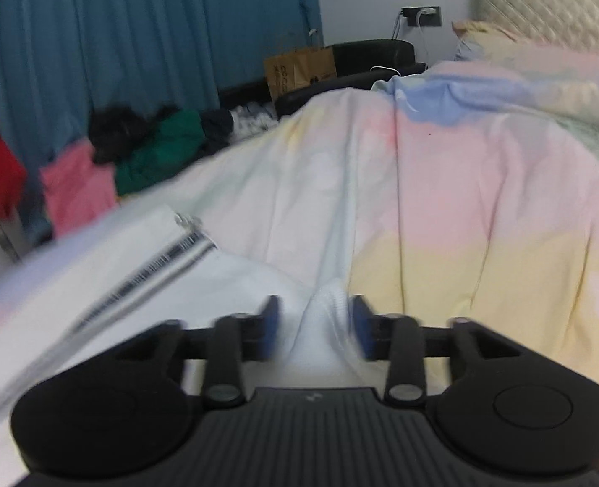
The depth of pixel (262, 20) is 1470 mm.
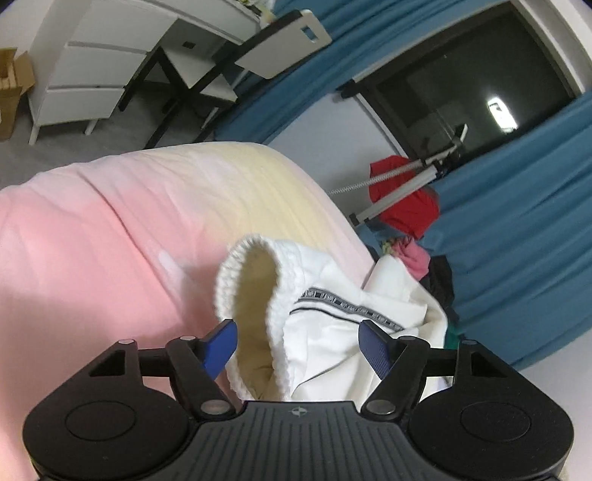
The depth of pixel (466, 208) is 1510 mm.
